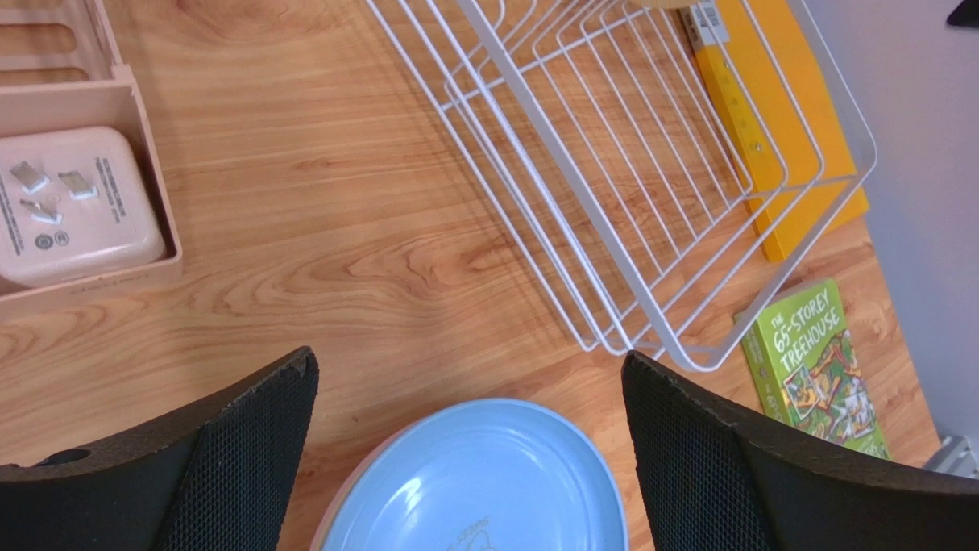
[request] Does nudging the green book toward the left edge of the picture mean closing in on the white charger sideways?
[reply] yes
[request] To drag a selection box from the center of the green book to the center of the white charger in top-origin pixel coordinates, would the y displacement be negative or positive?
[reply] negative
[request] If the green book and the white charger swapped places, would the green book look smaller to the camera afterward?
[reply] no
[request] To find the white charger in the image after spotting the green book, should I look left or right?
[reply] left
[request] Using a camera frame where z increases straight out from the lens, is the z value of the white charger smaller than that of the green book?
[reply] yes
